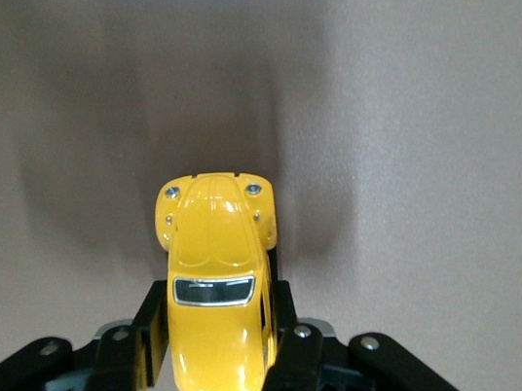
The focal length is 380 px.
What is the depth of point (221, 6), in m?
0.143
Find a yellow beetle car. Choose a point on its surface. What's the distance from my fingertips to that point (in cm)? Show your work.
Where the fingertips would meet: pixel (221, 298), depth ≈ 16.4 cm
Yellow beetle car: pixel (215, 218), depth ≈ 13.3 cm
Ahead = object depth − fingertip depth = 13.3 − 16.4 = -3.1 cm
Right of the fingertips ≈ 0.0 cm
Down from the fingertips ≈ -4.0 cm
Distance = √(ahead² + right² + down²) = √((-3.1)² + 0.0² + (-4.0)²) = 5.1 cm
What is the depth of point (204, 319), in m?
0.127
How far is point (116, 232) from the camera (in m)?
0.164
